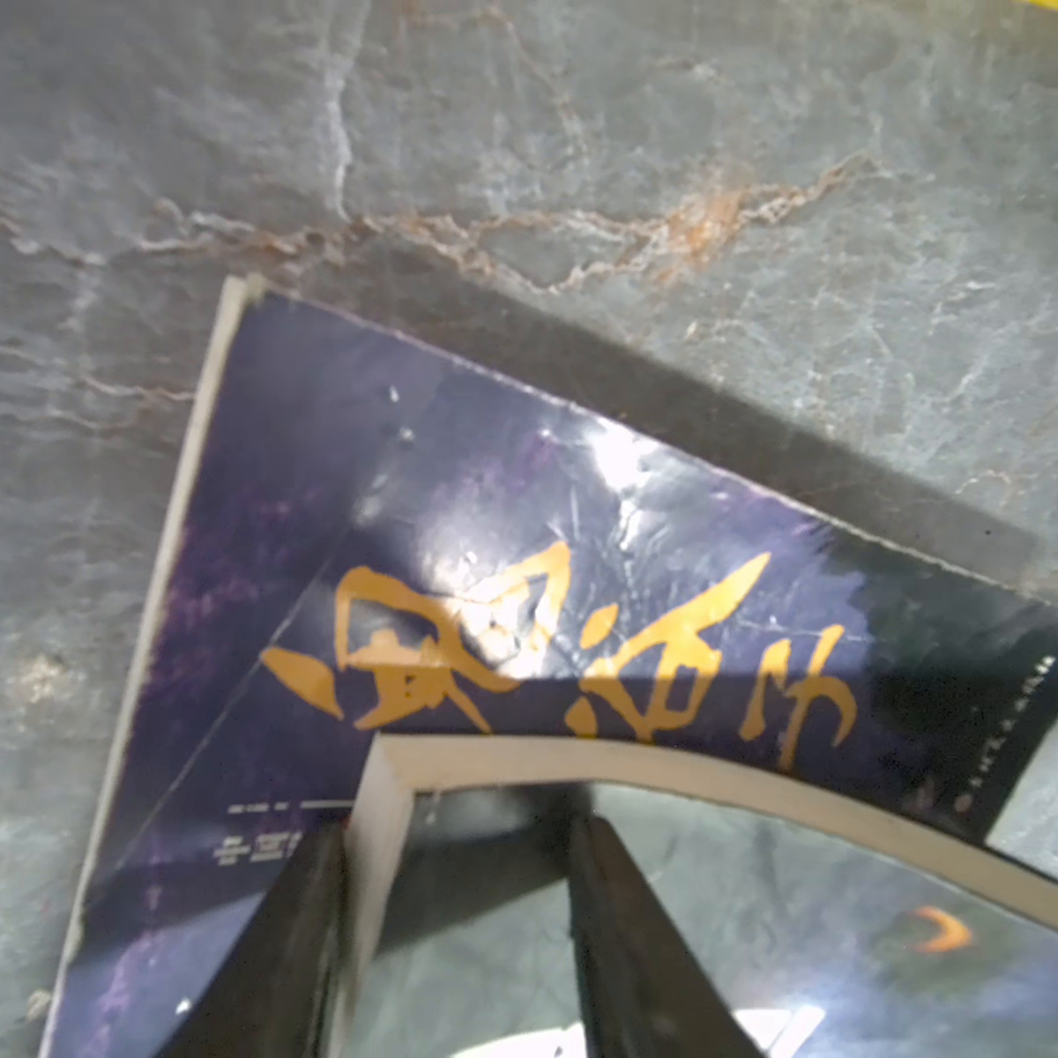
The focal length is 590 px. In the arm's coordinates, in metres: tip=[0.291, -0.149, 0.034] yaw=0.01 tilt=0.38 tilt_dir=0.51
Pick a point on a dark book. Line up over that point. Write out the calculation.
Dark book: pixel (444, 556)
Where the gripper would land: (441, 865)
Gap right in the image ≈ 0.001 m
Gap up in the image ≈ 0.048 m
Image right, in the arm's axes = (cos(yaw), sin(yaw)) = (cos(0.01), sin(0.01)) = (1.000, 0.010)
Image up, in the arm's axes = (-sin(yaw), cos(yaw)) = (-0.010, 1.000)
Move = gap right × image right + gap up × image up = 0.001 × (1.000, 0.010) + 0.048 × (-0.010, 1.000) = (0.001, 0.048) m
New position = tip + move = (0.291, -0.149) + (0.001, 0.048) = (0.292, -0.101) m
Length of the move = √(0.001² + 0.048²) = 0.048 m
Lined up to begin with (within 0.02 m)? 0.048 ≥ 0.02, so no
